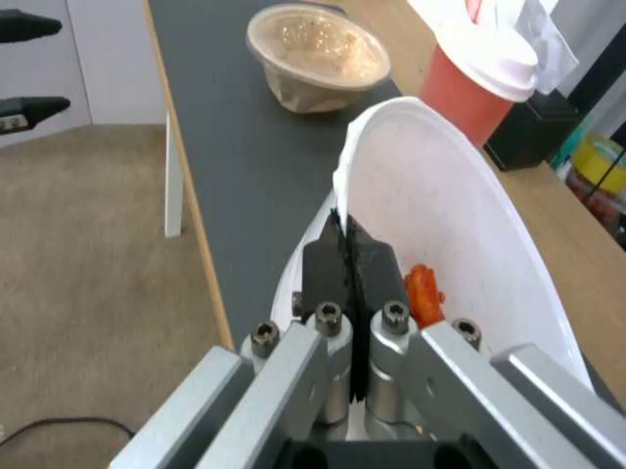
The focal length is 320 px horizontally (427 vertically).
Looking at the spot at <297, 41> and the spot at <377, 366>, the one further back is the spot at <297, 41>.
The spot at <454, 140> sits 21.0 centimetres from the camera.
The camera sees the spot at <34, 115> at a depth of 29.4 centimetres.
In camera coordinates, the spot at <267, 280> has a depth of 31.2 centimetres.
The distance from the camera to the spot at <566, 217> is 52.1 centimetres.
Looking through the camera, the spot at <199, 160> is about 35.7 centimetres away.
